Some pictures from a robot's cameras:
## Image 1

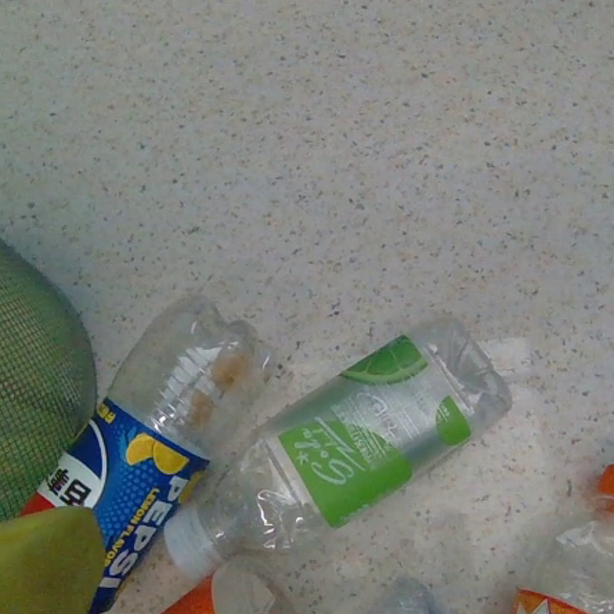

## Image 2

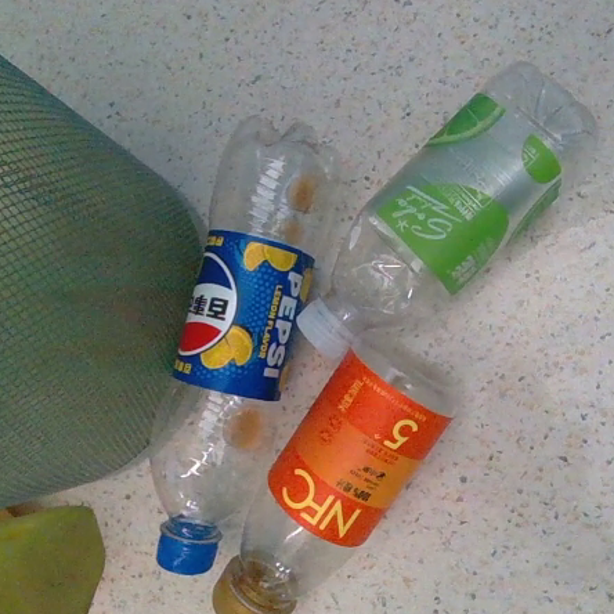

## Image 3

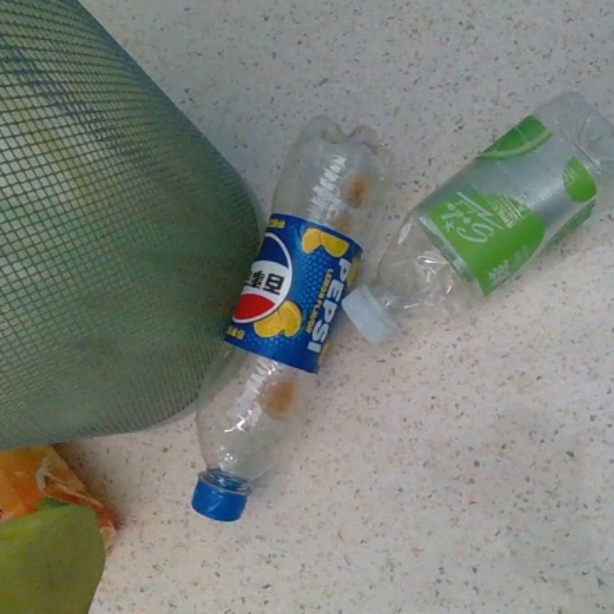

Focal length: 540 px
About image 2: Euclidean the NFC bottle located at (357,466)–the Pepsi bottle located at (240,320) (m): 0.089
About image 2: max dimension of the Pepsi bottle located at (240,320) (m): 0.227
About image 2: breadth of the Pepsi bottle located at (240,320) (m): 0.054
